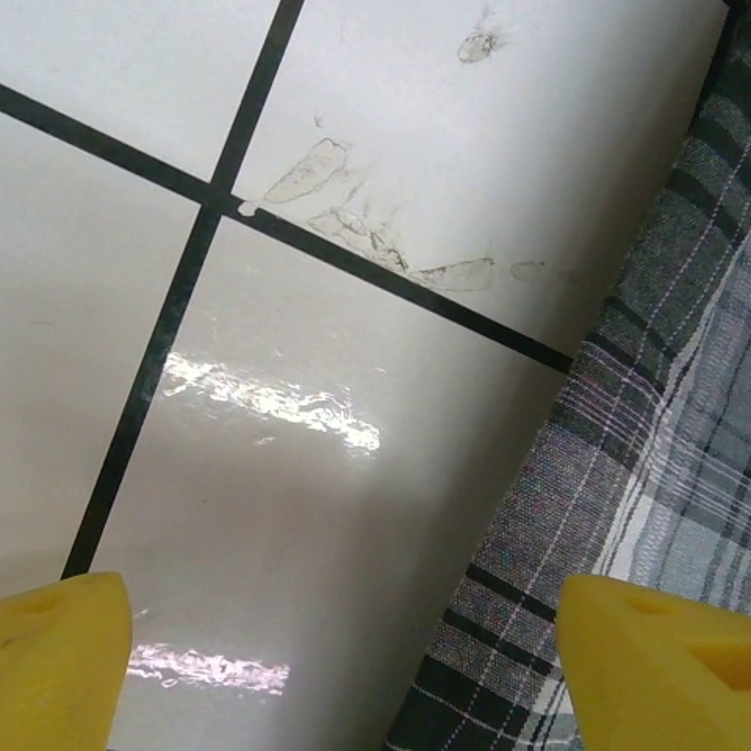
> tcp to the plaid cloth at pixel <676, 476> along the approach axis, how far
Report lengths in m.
Roughly 0.053 metres
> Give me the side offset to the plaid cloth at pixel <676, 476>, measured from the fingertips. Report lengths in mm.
Right: 81 millimetres
